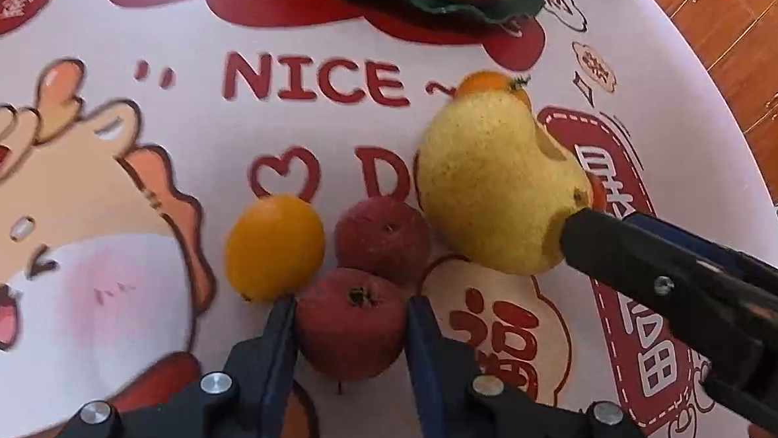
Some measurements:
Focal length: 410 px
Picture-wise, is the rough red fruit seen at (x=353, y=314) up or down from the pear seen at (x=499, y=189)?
Down.

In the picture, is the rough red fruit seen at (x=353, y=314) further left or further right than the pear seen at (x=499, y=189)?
Left.

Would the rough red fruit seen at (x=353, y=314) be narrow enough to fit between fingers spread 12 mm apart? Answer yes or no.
No.

